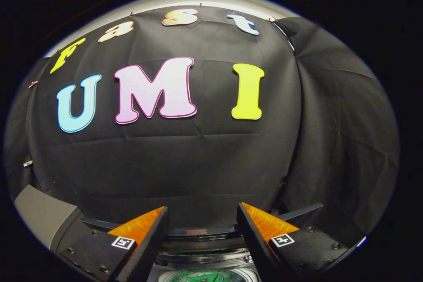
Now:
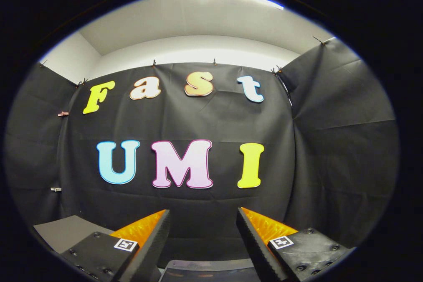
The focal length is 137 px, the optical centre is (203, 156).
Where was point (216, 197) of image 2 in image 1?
[203, 131]
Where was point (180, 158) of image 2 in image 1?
[150, 80]
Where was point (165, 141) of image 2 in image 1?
[132, 66]
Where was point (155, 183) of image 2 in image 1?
[119, 118]
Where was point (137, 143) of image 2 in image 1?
[98, 77]
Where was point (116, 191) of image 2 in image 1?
[77, 142]
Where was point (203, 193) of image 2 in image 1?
[184, 125]
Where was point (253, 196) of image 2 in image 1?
[253, 132]
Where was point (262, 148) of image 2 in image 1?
[262, 72]
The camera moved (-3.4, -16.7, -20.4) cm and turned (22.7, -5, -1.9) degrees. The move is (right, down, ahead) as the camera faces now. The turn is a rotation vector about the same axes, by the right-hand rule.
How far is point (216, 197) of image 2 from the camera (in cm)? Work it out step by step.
Match in image 1: (203, 131)
Lens distortion: too large to triangulate
Depth ≈ 76.3 cm
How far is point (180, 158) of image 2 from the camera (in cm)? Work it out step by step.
Match in image 1: (150, 80)
Lens distortion: too large to triangulate
Depth ≈ 79.0 cm
